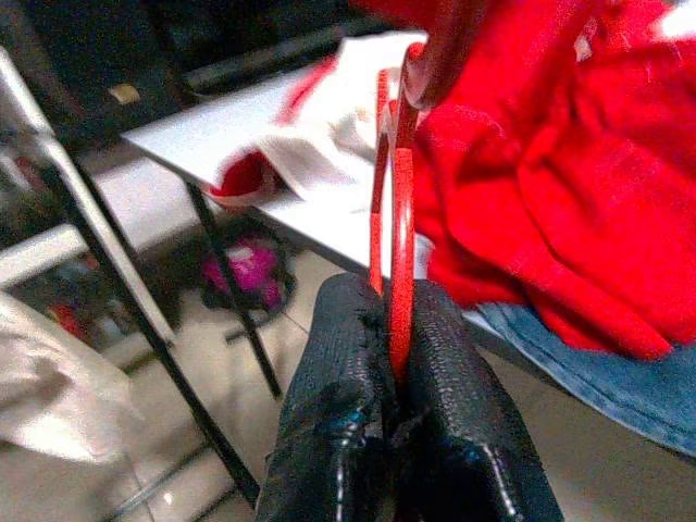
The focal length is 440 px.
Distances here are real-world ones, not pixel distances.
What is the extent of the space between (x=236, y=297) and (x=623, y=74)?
82.5cm

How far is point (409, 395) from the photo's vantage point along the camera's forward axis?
2.54 inches

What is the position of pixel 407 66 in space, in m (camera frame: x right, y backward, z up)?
(0.010, -0.071, 0.031)

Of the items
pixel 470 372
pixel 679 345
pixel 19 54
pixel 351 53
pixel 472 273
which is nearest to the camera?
pixel 470 372

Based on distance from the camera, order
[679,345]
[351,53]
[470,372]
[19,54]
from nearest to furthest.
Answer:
[470,372] < [679,345] < [351,53] < [19,54]

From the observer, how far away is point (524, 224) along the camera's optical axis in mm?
235

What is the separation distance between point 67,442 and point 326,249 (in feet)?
1.963

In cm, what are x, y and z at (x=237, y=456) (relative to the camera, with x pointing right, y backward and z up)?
(-25.2, -100.0, -45.2)

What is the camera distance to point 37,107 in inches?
36.47

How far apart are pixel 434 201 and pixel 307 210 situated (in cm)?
13.0

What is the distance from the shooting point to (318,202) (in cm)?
36.5

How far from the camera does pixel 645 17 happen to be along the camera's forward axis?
257 millimetres

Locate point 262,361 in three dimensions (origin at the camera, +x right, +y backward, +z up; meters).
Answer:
(-0.203, -1.047, -0.246)

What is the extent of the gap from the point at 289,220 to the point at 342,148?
0.082 meters

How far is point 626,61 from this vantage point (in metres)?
0.225

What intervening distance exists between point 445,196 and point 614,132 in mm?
91

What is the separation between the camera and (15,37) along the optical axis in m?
0.892

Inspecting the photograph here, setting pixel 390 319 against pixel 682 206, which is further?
pixel 682 206

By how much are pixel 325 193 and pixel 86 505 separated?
3.369 feet

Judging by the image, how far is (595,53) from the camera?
24.1 cm

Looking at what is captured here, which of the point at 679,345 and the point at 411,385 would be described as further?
the point at 679,345

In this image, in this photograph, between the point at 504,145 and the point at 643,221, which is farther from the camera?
the point at 504,145

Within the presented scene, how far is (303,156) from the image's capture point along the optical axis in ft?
1.266
